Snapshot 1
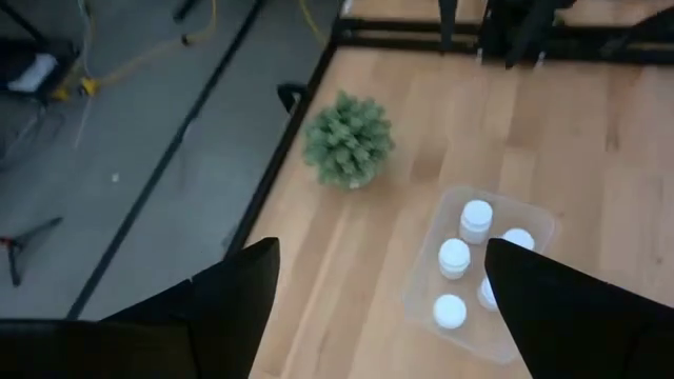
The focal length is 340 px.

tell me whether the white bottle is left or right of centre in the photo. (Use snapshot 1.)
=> right
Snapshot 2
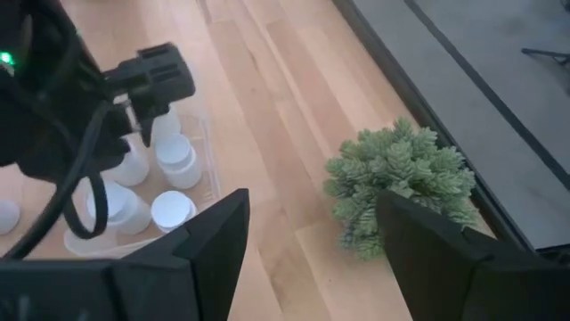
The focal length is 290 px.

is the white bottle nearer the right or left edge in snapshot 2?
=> left
